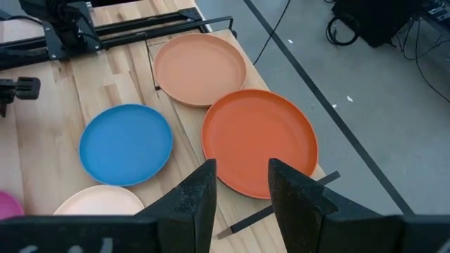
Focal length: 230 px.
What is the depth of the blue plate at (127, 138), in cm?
48.9
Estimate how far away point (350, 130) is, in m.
1.699
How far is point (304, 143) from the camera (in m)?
0.412
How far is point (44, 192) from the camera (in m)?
0.463
